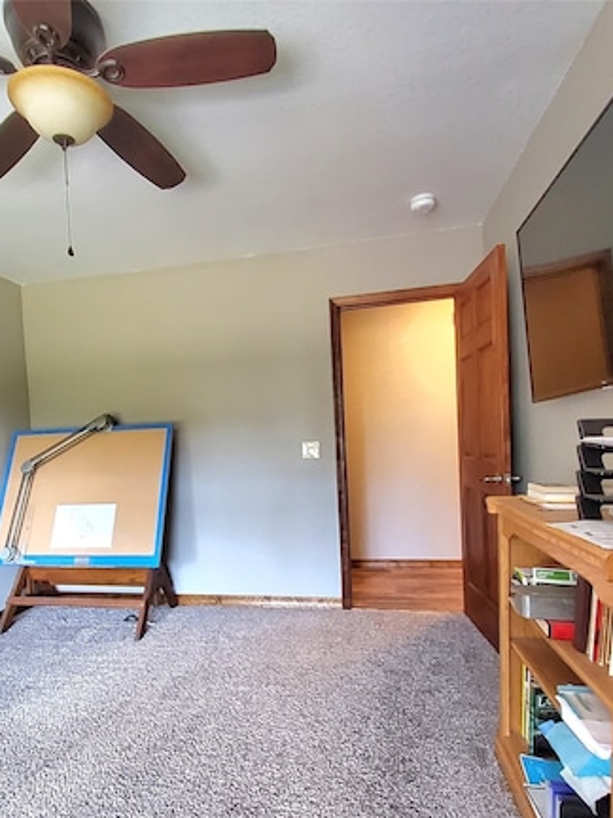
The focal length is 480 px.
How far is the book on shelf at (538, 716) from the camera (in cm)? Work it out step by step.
Edges: (528, 668), (527, 753)
Physical size ≈ 25.8 cm
Size in pixels = √((528 - 527)² + (753 - 668)²) = 85 px
Depth = focal length × physical size / size in pixels = 480 × 25.8 / 85 = 145.7 cm
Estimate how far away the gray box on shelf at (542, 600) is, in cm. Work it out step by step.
Edges: (509, 601), (575, 602)
Physical size ≈ 17.7 cm
Size in pixels = √((575 - 509)² + (602 - 601)²) = 66 px
Depth = focal length × physical size / size in pixels = 480 × 17.7 / 66 = 128.7 cm
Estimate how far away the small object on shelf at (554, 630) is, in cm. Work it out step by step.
Edges: (536, 625), (575, 628)
Physical size ≈ 10.2 cm
Size in pixels = √((575 - 536)² + (628 - 625)²) = 39 px
Depth = focal length × physical size / size in pixels = 480 × 10.2 / 39 = 125.5 cm
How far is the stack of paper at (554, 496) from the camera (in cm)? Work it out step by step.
Edges: (525, 495), (576, 498)
Physical size ≈ 15.4 cm
Size in pixels = √((576 - 525)² + (498 - 495)²) = 51 px
Depth = focal length × physical size / size in pixels = 480 × 15.4 / 51 = 144.9 cm
